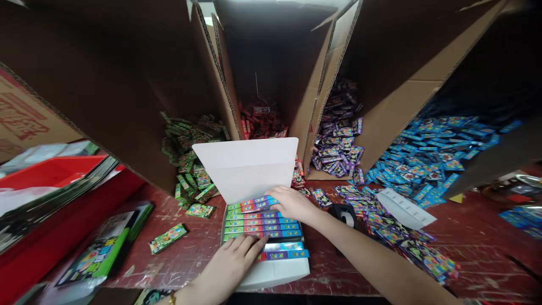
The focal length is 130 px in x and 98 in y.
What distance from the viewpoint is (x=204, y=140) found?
558 mm

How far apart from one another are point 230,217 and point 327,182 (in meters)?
0.420

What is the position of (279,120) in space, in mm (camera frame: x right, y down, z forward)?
(53, -232, 764)

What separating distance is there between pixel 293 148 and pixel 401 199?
0.495 m

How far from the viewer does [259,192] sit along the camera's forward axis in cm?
36.6

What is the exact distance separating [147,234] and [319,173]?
2.213 feet

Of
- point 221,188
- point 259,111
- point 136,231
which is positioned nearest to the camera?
point 221,188

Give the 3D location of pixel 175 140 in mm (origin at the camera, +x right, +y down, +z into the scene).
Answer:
(-425, -64, 605)

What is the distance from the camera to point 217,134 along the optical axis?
58.4 cm

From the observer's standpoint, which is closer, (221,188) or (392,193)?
(221,188)

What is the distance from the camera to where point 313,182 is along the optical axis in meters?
0.580

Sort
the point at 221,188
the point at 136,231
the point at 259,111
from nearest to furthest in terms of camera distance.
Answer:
the point at 221,188 < the point at 136,231 < the point at 259,111

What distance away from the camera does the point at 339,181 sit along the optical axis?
23.19 inches

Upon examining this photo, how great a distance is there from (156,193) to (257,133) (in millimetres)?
578

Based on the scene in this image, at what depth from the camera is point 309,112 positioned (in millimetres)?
413

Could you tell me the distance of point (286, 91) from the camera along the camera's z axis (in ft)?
2.149

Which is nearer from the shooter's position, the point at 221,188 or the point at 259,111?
the point at 221,188

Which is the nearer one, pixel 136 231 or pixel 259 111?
pixel 136 231

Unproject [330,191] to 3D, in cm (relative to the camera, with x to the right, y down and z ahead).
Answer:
(24.7, 21.9, 54.7)

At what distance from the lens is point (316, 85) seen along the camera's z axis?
0.348 metres

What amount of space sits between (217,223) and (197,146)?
0.395 meters

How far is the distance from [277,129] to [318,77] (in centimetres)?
42.3

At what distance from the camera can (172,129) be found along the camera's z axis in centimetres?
53.6
